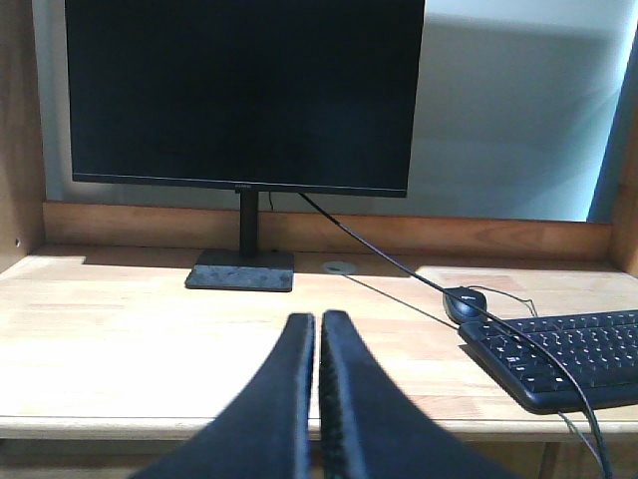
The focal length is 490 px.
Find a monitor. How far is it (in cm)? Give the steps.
Position in the image: (244, 95)
Edge pixels: (71, 145), (411, 145)
Apparent size = 411 - 71 = 340 px
Real size ≈ 52.8 cm
Distance from the camera = focal length · real size / apparent size = 490 · 52.8 / 340 = 76.1 cm
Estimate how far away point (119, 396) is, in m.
0.507
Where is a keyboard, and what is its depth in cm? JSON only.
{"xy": [563, 357], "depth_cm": 59.1}
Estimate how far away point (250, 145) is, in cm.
78.5
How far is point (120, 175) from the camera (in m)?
0.772
